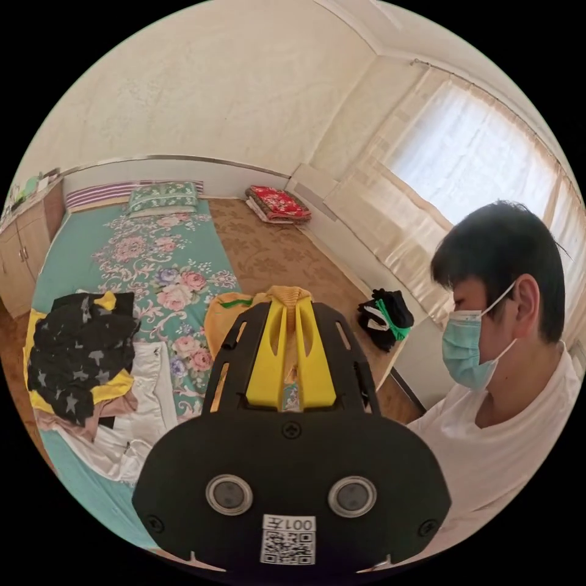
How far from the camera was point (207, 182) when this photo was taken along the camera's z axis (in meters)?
1.25

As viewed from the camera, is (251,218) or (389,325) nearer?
(389,325)

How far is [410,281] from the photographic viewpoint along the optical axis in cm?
119.7

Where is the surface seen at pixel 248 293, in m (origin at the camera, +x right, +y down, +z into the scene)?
(-0.247, -0.027, 0.847)

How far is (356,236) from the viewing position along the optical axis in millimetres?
1423

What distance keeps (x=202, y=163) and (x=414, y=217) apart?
6.054 feet

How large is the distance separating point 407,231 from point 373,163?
0.71 metres

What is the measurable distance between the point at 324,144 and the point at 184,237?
1.81 m

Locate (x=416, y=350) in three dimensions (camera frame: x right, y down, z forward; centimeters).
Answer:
(115.7, 50.6, 137.5)

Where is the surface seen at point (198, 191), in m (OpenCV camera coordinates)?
(-0.914, -0.990, 1.245)

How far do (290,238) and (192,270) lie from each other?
88.7cm

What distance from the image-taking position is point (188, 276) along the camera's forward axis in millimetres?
726

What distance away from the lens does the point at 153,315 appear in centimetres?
53.1

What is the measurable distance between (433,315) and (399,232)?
2.407ft

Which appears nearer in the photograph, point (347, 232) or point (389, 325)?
point (389, 325)

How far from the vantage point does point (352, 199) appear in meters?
1.38

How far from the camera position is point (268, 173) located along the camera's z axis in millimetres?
1566

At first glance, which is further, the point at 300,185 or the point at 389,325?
the point at 300,185

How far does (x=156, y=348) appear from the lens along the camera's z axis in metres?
0.46

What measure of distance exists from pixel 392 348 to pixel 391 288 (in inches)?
20.09

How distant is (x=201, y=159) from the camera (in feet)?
3.43
